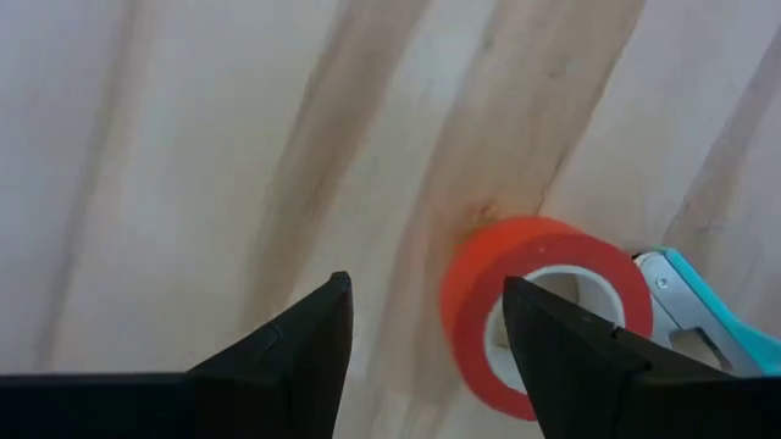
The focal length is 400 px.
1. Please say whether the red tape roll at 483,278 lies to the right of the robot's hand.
yes
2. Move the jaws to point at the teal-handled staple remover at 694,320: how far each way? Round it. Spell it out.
right nine centimetres; down two centimetres
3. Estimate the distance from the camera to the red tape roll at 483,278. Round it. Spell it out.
eleven centimetres
